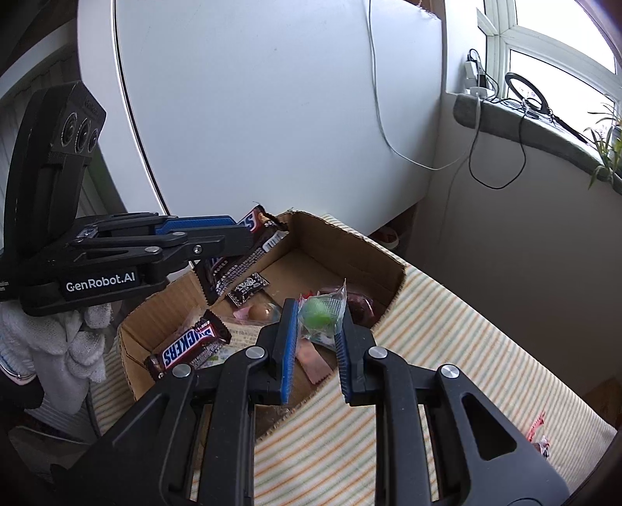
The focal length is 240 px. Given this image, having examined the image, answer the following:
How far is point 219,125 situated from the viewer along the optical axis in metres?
0.22

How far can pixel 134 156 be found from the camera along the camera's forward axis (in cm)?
17.2

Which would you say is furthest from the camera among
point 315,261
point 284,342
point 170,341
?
point 315,261

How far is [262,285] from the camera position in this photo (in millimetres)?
273

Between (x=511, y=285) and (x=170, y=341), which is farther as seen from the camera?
(x=511, y=285)

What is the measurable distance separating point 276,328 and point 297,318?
0.055ft

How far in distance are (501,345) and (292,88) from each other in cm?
39.0

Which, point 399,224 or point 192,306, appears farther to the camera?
point 399,224

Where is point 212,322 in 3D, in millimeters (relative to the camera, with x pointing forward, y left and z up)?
(185, 85, -65)

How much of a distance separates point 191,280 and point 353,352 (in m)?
0.21

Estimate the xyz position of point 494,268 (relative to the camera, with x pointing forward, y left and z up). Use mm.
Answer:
(516, -501, -62)

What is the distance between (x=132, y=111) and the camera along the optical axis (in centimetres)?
15.1

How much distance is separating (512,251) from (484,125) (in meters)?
0.32

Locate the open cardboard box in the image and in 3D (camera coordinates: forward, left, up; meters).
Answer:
[346,249], at (0.261, -0.038, -0.004)

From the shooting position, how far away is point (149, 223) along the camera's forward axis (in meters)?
0.14

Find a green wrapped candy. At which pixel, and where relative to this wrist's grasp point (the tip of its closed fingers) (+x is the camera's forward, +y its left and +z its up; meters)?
(321, 317), offset (-0.025, -0.003, 0.004)

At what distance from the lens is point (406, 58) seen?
12.53 inches

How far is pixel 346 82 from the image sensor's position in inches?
11.27

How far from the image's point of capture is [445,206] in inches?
23.05
